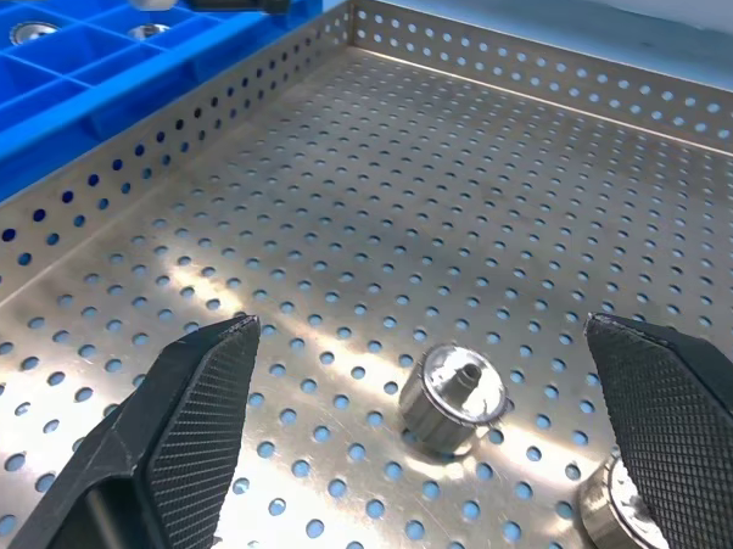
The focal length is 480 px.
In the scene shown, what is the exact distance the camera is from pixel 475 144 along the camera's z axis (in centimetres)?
37.0

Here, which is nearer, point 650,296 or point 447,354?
point 447,354

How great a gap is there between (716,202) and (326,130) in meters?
0.287

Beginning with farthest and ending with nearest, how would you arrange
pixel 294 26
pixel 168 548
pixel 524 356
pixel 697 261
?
pixel 294 26 → pixel 697 261 → pixel 524 356 → pixel 168 548

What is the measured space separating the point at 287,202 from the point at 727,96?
0.348m

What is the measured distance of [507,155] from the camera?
0.364 meters

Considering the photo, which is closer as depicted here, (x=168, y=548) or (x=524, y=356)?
(x=168, y=548)

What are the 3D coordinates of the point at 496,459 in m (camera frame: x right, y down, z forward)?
(0.054, 0.077, 0.200)

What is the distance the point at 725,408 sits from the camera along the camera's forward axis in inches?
2.53

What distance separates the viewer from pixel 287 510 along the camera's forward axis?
18.1 centimetres

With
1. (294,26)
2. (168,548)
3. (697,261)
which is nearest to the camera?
(168,548)

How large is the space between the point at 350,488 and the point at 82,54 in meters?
0.361

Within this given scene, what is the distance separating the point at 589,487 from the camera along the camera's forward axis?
0.601ft

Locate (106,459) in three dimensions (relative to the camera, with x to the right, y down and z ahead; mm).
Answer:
(-32, 23, 58)

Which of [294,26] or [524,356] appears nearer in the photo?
[524,356]

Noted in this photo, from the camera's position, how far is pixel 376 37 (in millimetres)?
454

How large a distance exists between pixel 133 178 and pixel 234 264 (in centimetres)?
8.5

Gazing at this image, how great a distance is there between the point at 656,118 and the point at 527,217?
0.183 m

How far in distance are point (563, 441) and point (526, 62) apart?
0.334 metres

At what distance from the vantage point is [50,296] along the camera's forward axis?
240 millimetres

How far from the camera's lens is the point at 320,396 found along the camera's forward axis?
0.703 feet

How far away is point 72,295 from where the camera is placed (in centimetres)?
24.1

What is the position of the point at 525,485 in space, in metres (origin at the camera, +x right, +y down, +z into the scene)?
(0.065, 0.086, 0.195)
